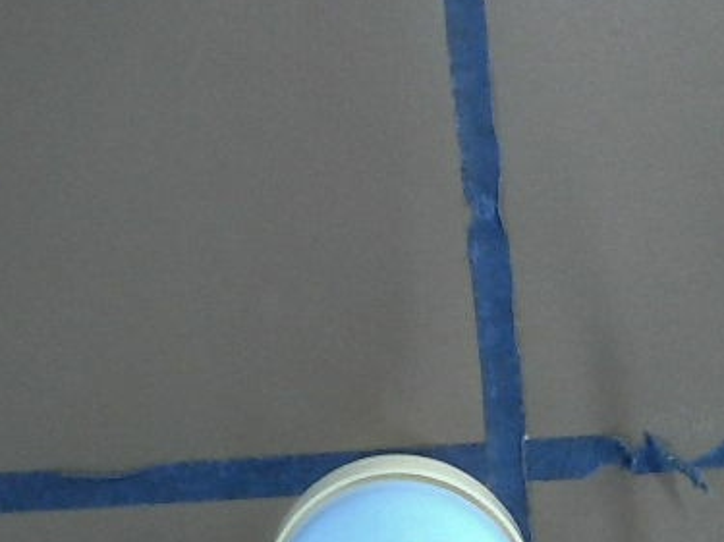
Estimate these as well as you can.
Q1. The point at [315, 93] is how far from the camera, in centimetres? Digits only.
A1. 22

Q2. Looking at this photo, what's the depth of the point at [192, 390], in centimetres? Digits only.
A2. 22

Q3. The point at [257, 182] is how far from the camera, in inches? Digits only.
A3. 9

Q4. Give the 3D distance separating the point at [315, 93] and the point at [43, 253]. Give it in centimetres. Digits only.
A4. 8

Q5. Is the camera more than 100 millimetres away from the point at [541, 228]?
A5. yep

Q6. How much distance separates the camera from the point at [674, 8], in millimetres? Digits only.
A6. 219

